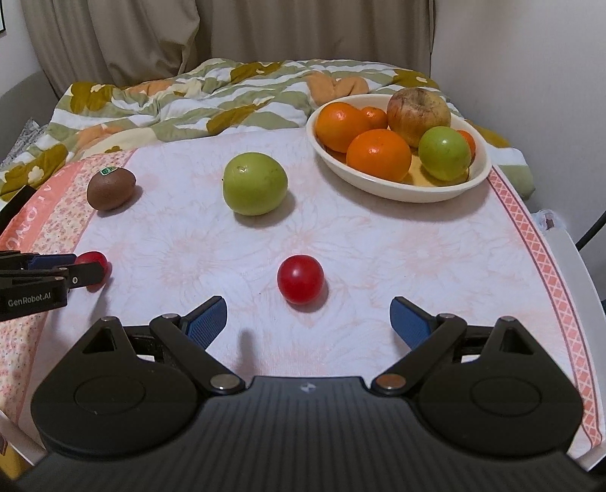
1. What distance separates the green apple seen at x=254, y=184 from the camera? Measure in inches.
8.5
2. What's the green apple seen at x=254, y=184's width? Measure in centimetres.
5.4
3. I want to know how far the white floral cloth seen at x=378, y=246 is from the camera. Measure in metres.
0.217
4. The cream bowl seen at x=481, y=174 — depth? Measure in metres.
0.221
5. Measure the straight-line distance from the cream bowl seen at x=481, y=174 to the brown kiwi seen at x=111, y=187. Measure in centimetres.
36.8
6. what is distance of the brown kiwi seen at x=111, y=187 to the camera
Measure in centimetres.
24.5
